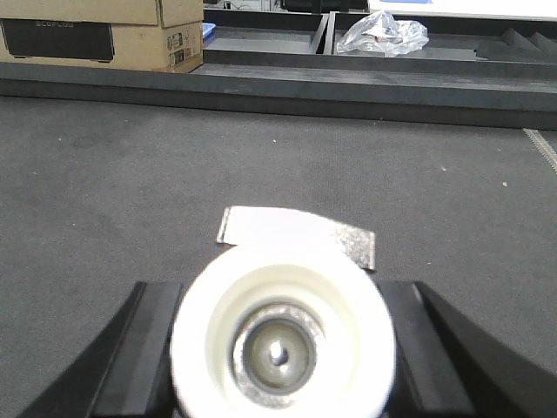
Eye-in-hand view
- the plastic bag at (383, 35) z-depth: 1538 millimeters
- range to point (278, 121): 925 millimeters
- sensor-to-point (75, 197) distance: 693 millimeters
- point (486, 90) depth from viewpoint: 861 millimeters
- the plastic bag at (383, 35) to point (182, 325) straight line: 1614 millimeters
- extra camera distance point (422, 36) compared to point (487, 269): 973 millimeters
